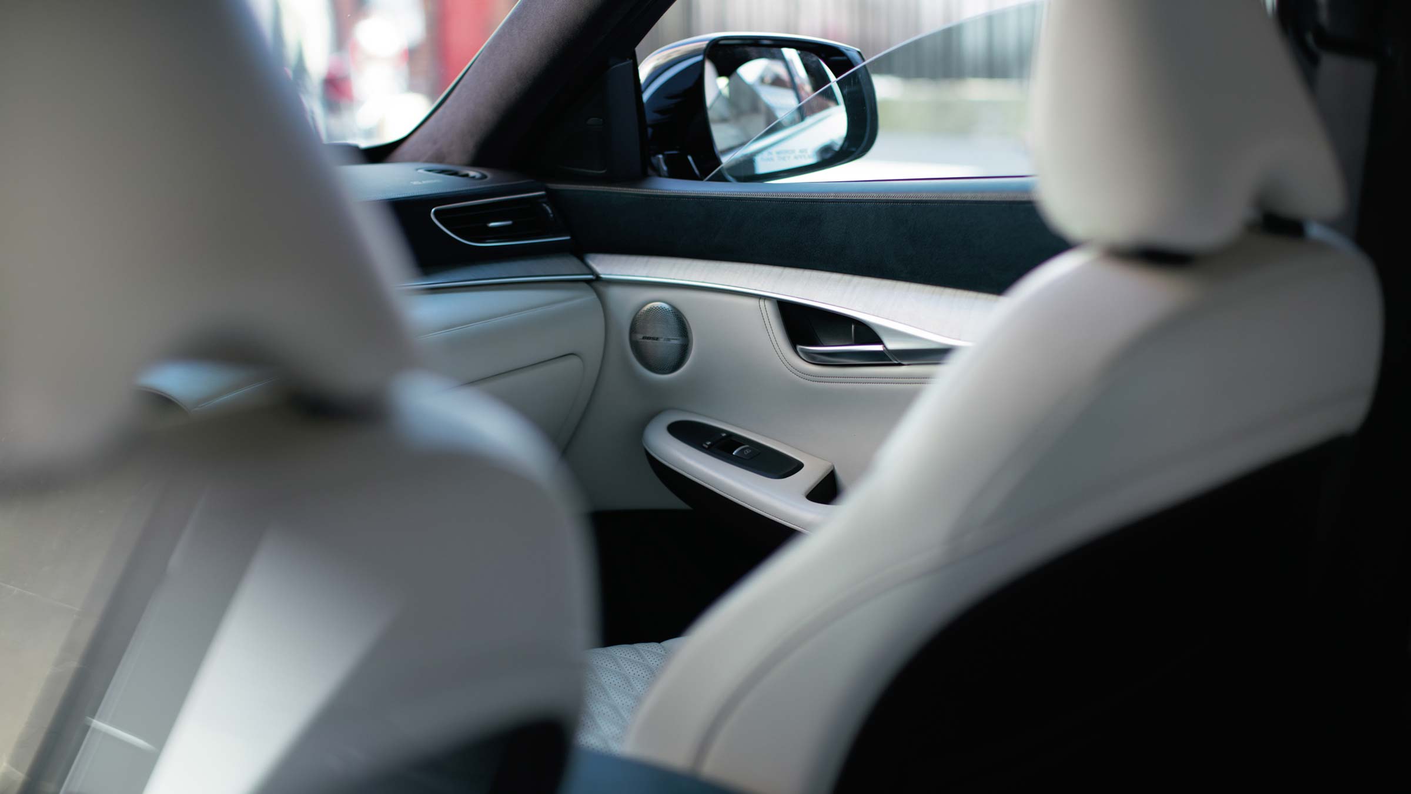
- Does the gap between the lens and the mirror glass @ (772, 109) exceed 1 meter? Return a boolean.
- true
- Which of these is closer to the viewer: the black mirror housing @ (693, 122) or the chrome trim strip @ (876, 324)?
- the chrome trim strip
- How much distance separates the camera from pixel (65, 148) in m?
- about 0.67 meters
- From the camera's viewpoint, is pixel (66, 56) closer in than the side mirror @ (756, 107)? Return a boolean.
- true
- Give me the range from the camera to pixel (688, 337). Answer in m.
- about 1.53 meters
